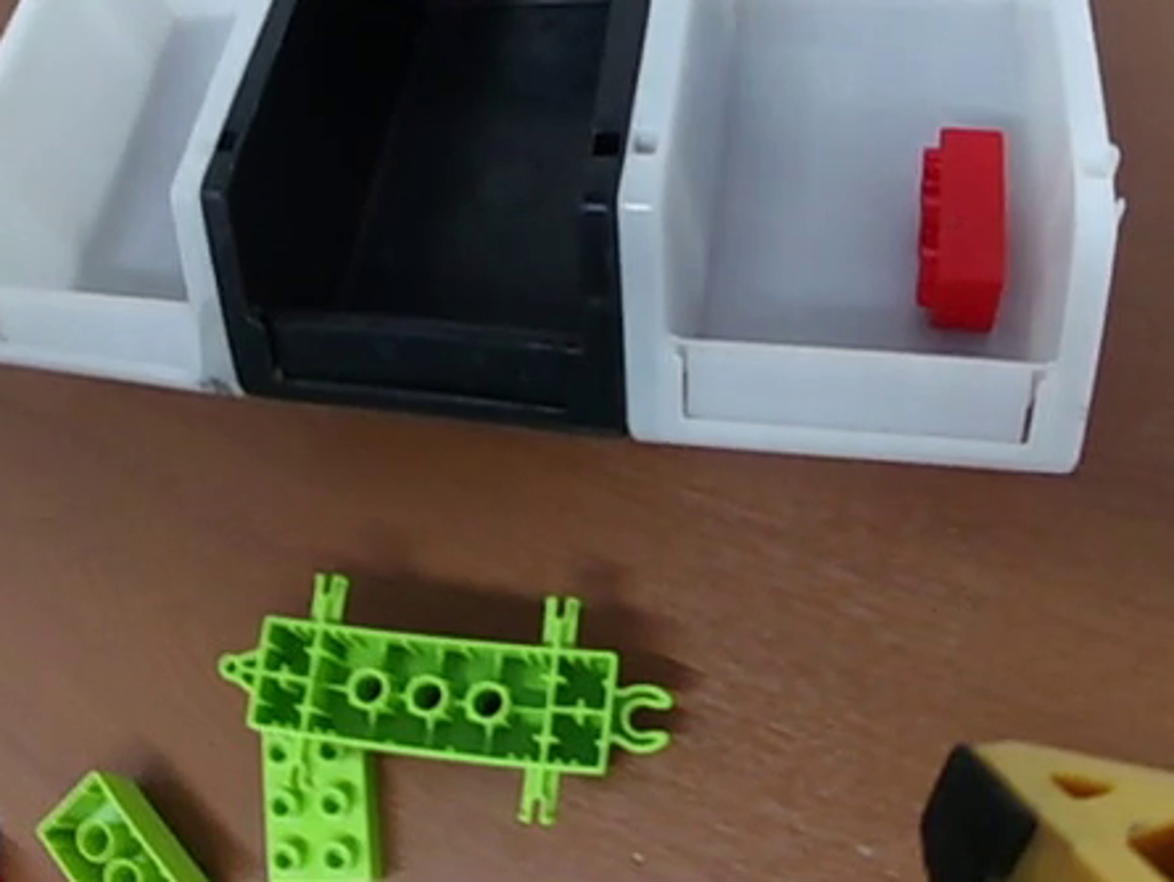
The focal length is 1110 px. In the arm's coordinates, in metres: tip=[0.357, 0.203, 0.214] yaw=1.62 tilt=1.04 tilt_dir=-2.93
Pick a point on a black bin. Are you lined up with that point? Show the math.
Black bin: pixel (410, 188)
Spot straight below the gripper: (710, 845)
Offset right in the image ≈ -0.083 m
Offset up in the image ≈ 0.214 m
Image right, in the arm's axes = (cos(yaw), sin(yaw)) = (cos(1.62), sin(1.62)) = (-0.049, 0.999)
Image up, in the arm's axes = (-sin(yaw), cos(yaw)) = (-0.999, -0.049)
Move = offset right * image right + offset up * image up = -0.083 * (-0.049, 0.999) + 0.214 * (-0.999, -0.049) = (-0.210, -0.093) m
Target = tip + move = (0.357, 0.203) + (-0.210, -0.093) = (0.147, 0.110) m
Length of the move = sqrt((-0.210)^2 + (-0.093)^2) = 0.230 m
Lined up (within 0.02 m)? 0.230 >= 0.02, so no
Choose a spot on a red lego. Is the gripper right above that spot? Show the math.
Red lego: pixel (969, 159)
Spot straight below the gripper: (710, 845)
Offset right in the image ≈ 0.092 m
Offset up in the image ≈ 0.169 m
Image right, in the arm's axes = (cos(yaw), sin(yaw)) = (cos(1.62), sin(1.62)) = (-0.049, 0.999)
Image up, in the arm's axes = (-sin(yaw), cos(yaw)) = (-0.999, -0.049)
Move = offset right * image right + offset up * image up = 0.092 * (-0.049, 0.999) + 0.169 * (-0.999, -0.049) = (-0.173, 0.084) m
Target = tip + move = (0.357, 0.203) + (-0.173, 0.084) = (0.184, 0.287) m
Length of the move = sqrt((-0.173)^2 + 0.084^2) = 0.192 m
Lined up (within 0.02 m)? 0.192 >= 0.02, so no
